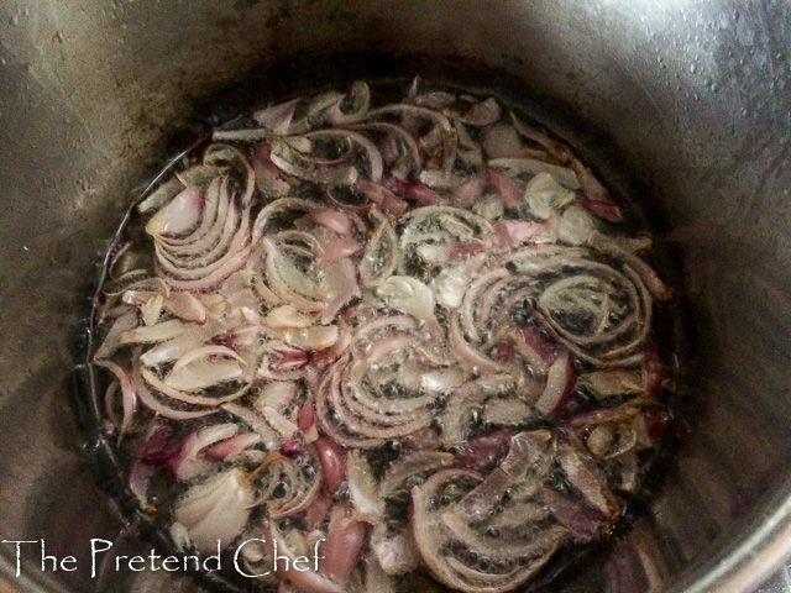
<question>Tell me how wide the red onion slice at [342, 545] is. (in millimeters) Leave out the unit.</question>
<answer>12</answer>
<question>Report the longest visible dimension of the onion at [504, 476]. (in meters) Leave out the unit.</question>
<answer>0.042</answer>
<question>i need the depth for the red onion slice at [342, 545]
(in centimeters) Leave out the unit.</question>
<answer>32.9</answer>
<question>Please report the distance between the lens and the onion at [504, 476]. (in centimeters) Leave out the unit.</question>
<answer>33.6</answer>
